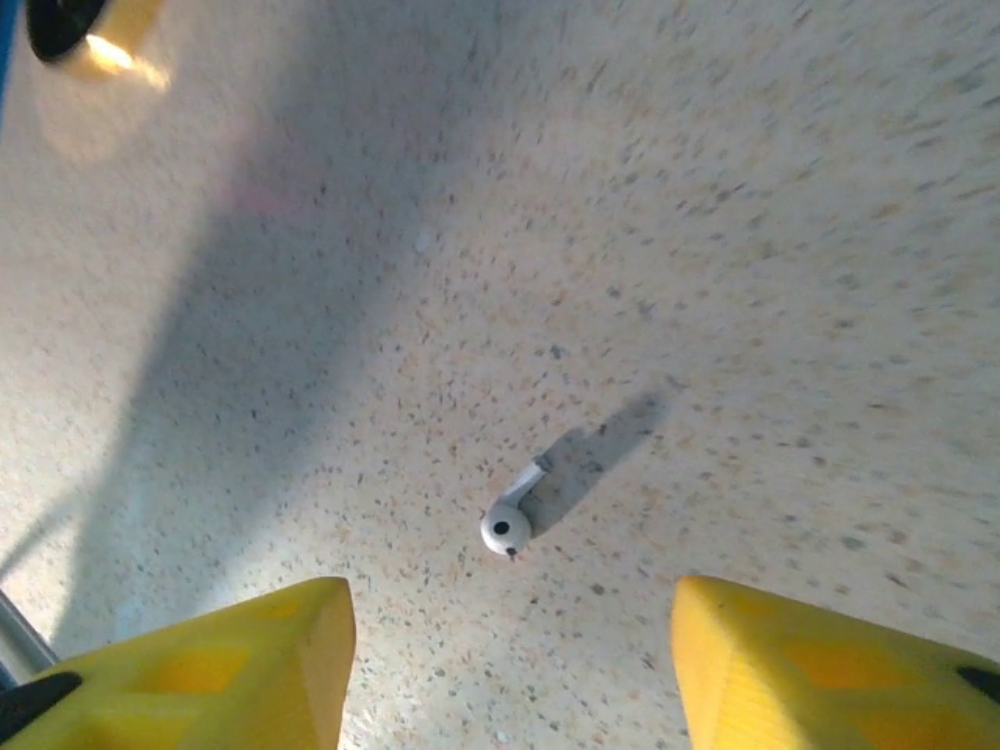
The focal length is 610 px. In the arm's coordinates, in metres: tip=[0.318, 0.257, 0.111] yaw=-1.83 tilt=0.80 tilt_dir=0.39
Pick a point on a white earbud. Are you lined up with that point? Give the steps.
White earbud: at (505, 527)
Where the gripper would land if it went straight down: (688, 545)
Error right in the picture ≈ -0.053 m
Error up in the picture ≈ 0.005 m
Picture right, in the arm's axes = (cos(yaw), sin(yaw)) = (cos(-1.83), sin(-1.83)) = (-0.256, -0.967)
Picture up, in the arm's axes = (-sin(yaw), cos(yaw)) = (0.967, -0.256)
Move = error right × picture right + error up × picture up = -0.053 × (-0.256, -0.967) + 0.005 × (0.967, -0.256) = (0.018, 0.050) m
Goal = tip + move = (0.318, 0.257) + (0.018, 0.050) = (0.336, 0.307) m
Distance to move = √(0.018² + 0.050²) = 0.053 m
Lined up (within 0.02 m)? 0.053 ≥ 0.02, so no
